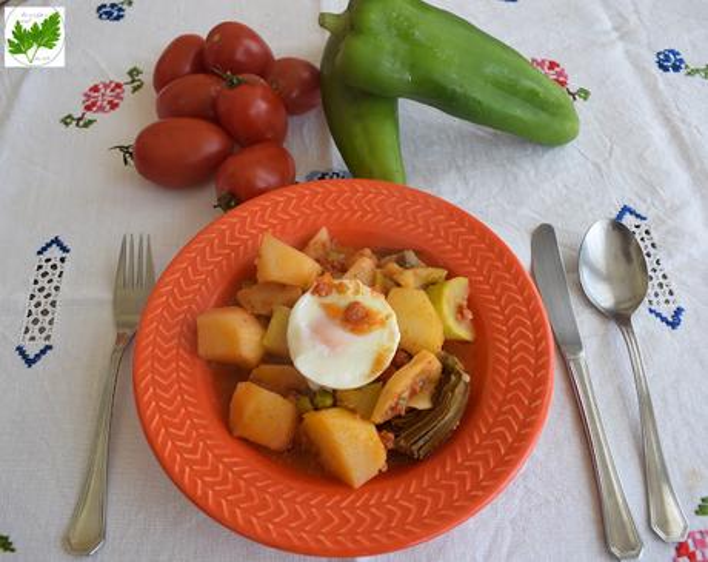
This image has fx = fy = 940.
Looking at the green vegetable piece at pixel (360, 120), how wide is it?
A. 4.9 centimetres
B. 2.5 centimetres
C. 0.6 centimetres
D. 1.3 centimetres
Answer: A
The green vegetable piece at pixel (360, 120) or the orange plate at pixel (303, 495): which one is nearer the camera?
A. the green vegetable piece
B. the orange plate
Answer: B
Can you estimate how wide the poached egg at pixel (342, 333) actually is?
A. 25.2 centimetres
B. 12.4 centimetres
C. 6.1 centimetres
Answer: C
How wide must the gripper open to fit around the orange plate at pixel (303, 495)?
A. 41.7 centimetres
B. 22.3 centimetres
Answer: B
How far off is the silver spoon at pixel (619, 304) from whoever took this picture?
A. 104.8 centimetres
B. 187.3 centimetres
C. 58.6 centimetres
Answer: C
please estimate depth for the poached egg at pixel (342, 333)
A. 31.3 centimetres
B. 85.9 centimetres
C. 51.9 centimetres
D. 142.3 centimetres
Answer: C
